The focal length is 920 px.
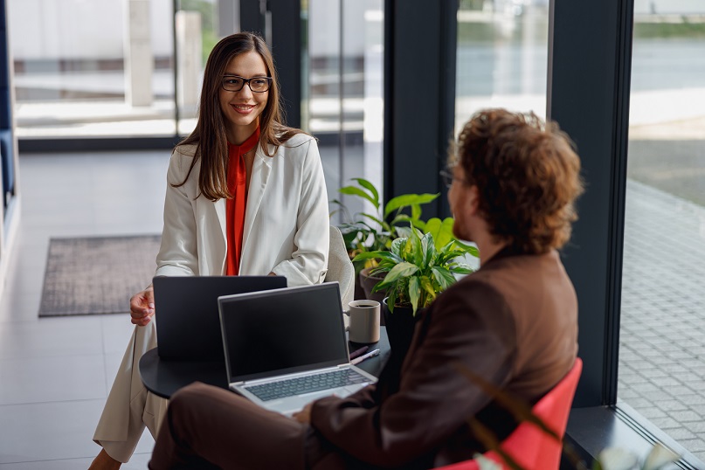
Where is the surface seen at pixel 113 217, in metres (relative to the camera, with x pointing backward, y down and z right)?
(-7.80, -0.15, -2.04)

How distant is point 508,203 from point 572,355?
0.33 metres

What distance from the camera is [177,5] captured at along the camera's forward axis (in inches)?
459

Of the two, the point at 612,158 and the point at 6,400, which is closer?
the point at 612,158

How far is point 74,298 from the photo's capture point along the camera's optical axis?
536 centimetres

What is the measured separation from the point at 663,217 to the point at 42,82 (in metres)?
10.4

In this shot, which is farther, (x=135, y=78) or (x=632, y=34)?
(x=135, y=78)

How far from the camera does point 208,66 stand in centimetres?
284

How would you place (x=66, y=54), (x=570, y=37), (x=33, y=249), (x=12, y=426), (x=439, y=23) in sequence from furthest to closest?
1. (x=66, y=54)
2. (x=33, y=249)
3. (x=439, y=23)
4. (x=12, y=426)
5. (x=570, y=37)

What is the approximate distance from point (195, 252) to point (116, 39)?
9.67 meters

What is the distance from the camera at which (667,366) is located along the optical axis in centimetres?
286

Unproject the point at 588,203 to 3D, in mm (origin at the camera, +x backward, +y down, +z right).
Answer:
(-2945, -100, 757)

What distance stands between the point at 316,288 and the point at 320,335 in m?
0.11

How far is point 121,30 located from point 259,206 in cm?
975

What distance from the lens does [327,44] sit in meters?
6.22

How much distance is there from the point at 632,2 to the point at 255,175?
128cm

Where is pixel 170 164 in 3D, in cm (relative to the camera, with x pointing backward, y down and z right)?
(-291, -22, -58)

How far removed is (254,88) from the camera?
9.29ft

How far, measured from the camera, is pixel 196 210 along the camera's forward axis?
9.36ft

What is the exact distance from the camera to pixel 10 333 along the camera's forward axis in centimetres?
471

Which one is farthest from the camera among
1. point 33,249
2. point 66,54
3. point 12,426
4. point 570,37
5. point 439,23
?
point 66,54

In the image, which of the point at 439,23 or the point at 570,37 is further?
the point at 439,23

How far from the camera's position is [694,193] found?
256cm
